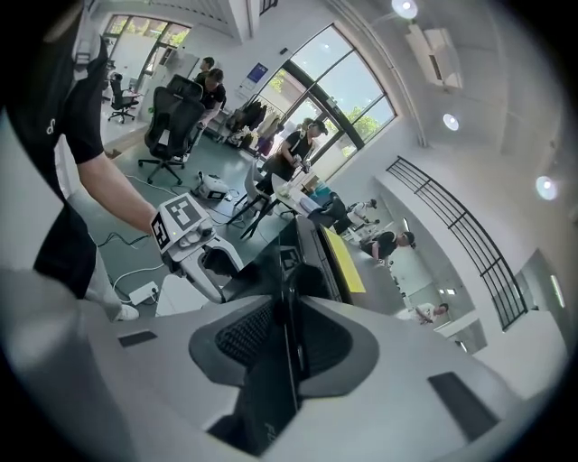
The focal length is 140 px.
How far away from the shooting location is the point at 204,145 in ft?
7.922

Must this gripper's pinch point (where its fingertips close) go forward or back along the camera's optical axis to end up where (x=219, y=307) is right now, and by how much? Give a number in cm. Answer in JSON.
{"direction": "back", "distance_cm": 3.7}

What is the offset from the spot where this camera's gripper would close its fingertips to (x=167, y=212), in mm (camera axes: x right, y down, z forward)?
(-189, -81, 72)

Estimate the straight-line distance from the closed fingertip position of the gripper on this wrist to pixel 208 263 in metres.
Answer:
0.246

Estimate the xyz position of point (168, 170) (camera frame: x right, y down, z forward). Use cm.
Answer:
(-160.9, -80.4, 139.8)

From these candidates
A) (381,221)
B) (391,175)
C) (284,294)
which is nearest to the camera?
(284,294)

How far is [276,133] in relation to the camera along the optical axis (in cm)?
324.2

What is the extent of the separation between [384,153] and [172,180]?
226.32 inches

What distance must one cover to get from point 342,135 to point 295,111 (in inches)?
65.80

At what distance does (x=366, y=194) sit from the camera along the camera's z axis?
477.1cm

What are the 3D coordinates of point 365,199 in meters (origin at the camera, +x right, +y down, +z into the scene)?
(3.087, -1.182, 4.922)

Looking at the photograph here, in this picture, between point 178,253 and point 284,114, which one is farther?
point 284,114

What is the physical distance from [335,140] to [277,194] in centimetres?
380.3

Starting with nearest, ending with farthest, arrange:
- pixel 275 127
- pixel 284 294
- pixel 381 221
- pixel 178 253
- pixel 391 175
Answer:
pixel 284 294, pixel 178 253, pixel 275 127, pixel 391 175, pixel 381 221

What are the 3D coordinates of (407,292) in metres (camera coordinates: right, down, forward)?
(3.702, 1.956, 3.157)

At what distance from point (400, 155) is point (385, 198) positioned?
5.685 ft

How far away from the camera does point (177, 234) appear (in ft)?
0.591

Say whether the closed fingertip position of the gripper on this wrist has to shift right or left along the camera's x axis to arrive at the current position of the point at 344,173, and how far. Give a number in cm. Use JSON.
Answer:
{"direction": "right", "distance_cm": 193.9}

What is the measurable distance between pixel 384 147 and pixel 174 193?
5.669 meters

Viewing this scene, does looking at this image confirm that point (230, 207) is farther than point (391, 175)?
No

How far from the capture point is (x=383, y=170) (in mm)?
4180

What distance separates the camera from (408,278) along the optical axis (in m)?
3.286

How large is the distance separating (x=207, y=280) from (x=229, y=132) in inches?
158.40

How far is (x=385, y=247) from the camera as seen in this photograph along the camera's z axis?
70.18 inches

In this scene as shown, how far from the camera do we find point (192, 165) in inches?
73.37

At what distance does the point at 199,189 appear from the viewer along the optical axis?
1.575m

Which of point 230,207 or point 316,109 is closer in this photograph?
point 230,207
